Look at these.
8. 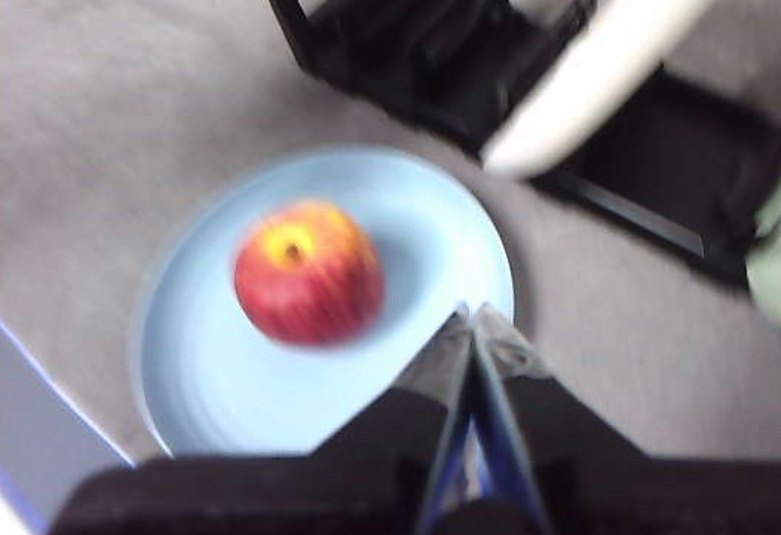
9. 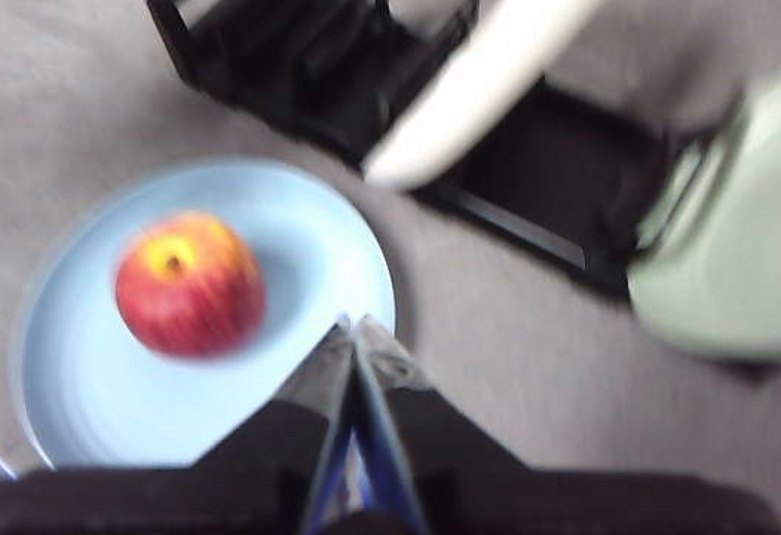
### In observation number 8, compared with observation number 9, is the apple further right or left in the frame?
Right

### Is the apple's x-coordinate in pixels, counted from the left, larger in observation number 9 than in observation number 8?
No

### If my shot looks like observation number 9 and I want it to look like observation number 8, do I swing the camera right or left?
Left

